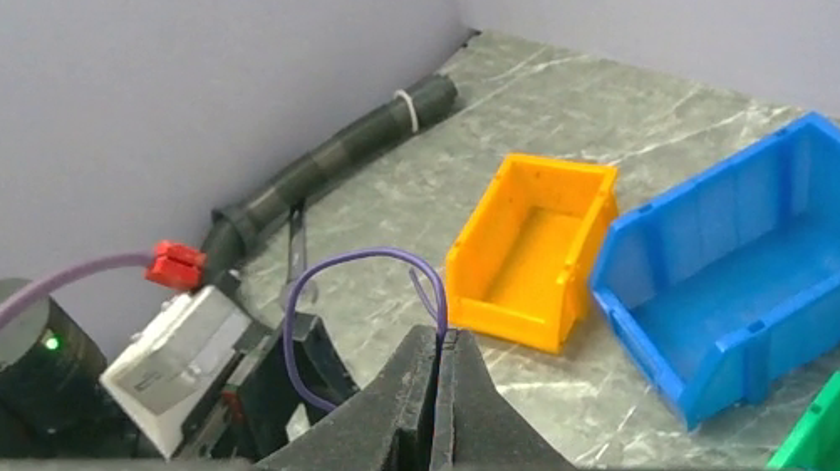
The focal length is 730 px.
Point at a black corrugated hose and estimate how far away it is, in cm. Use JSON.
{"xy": [384, 128], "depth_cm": 91.2}
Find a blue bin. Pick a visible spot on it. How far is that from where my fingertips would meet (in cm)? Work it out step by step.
Where the fingertips would meet: pixel (441, 341), depth ~ 14.9 cm
Blue bin: pixel (765, 260), depth ~ 66.5 cm
Forward = object depth - fingertip depth = 66.5 - 14.9 = 51.6 cm
Right of the fingertips ~ 27.7 cm
Down from the fingertips ~ -0.9 cm
Distance = sqrt(forward**2 + right**2 + down**2) = sqrt(51.6**2 + 27.7**2 + (-0.9)**2) = 58.6 cm
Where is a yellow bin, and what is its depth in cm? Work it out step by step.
Position in the image: (522, 253)
Edges: (502, 337), (554, 160)
Size in the image = sqrt((554 - 502)**2 + (337 - 160)**2) = 184 px
True size ~ 18.5 cm
Distance from the camera = focal length * true size / size in the image = 730 * 18.5 / 184 = 73.4 cm
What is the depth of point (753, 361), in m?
0.538
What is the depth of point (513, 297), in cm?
72.5
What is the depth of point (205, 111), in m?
0.834
